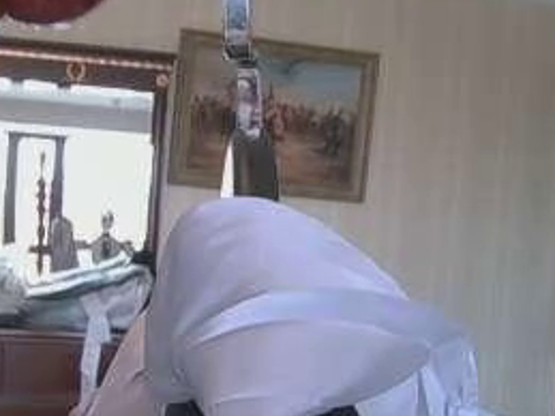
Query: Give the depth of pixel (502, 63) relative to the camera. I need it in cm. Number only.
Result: 370.9
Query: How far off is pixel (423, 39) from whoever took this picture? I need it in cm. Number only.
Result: 361.4
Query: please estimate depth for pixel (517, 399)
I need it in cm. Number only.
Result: 374.7
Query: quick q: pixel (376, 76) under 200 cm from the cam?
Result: no
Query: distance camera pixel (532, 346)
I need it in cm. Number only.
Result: 376.3
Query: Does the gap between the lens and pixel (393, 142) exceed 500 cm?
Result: no
